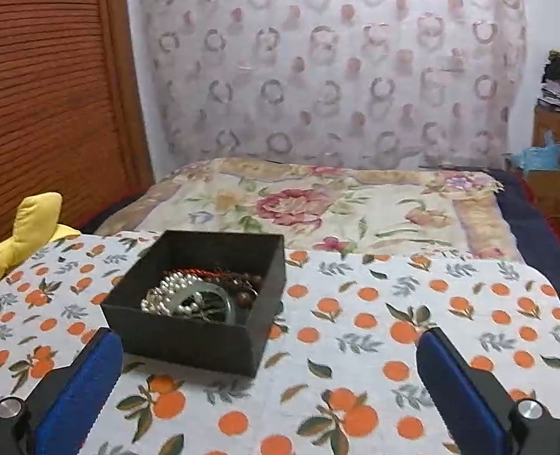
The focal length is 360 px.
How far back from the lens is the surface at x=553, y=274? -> Roughly 725 millimetres from the viewpoint.
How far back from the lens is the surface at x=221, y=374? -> Roughly 266 millimetres from the viewpoint.
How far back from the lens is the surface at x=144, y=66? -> Roughly 2073 millimetres from the viewpoint.
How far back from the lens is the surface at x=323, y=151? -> Roughly 2163 millimetres from the viewpoint.
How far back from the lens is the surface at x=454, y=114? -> Roughly 1852 millimetres from the viewpoint.
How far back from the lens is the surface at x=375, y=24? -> Roughly 1744 millimetres from the viewpoint.
